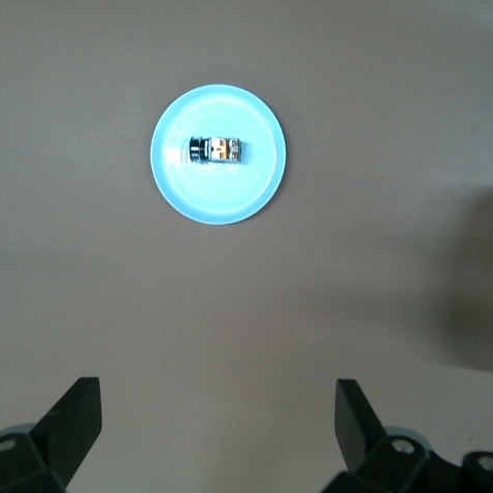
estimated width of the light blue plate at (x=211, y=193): 18.4cm
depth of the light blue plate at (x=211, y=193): 56.1cm
